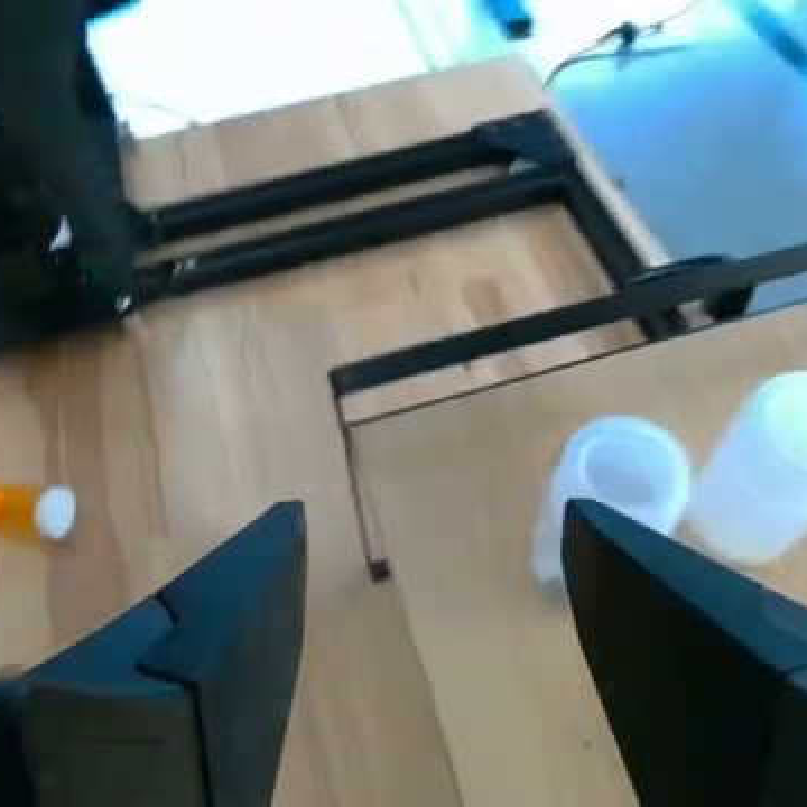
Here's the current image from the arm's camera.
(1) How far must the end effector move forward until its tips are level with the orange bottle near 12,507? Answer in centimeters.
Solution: about 26.6 centimeters
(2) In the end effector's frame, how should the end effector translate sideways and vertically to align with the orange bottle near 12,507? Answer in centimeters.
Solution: left: 22.0 centimeters / down: 14.4 centimeters
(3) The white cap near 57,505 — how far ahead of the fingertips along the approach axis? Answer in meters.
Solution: about 0.260 meters
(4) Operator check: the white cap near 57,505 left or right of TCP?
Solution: left
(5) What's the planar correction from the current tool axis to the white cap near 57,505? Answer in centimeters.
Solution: left: 19.0 centimeters / down: 13.8 centimeters
